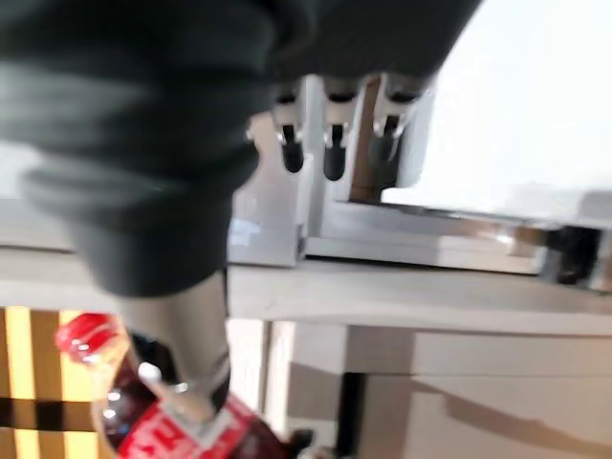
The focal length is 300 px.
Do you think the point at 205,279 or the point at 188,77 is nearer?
the point at 188,77

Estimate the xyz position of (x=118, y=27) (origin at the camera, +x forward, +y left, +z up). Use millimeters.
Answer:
(38, 22, 28)

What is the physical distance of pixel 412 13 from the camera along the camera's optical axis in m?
0.066

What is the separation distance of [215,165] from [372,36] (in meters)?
0.049

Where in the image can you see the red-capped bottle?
(144, 403)

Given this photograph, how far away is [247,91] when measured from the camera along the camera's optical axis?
0.054 meters

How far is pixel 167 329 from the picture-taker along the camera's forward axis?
7.1 centimetres

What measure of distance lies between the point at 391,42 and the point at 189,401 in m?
0.109

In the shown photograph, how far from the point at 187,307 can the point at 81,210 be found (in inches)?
1.15

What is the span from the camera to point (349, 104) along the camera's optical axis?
140 mm

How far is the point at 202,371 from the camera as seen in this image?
3.24 inches

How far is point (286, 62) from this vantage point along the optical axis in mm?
70

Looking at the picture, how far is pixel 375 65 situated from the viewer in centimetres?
8.1

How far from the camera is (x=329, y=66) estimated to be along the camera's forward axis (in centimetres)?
7.7

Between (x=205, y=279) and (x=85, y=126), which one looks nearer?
(x=85, y=126)

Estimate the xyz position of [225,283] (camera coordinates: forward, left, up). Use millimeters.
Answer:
(77, 17, -10)
